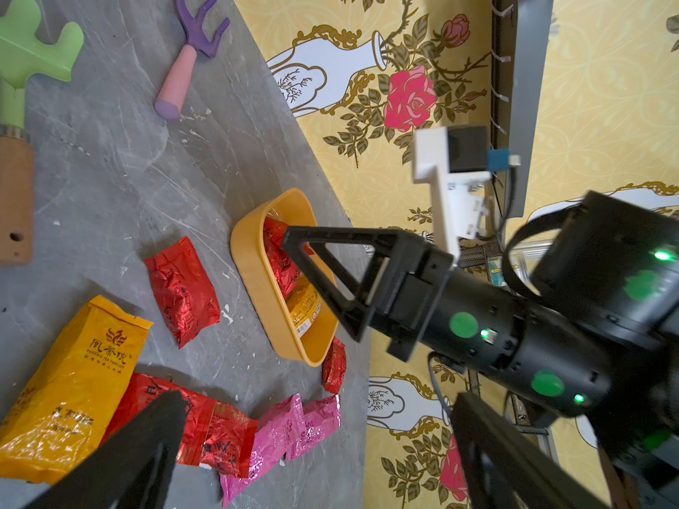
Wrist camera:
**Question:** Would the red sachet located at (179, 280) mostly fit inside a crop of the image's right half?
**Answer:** no

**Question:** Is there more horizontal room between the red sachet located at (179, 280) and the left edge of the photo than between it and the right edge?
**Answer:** no

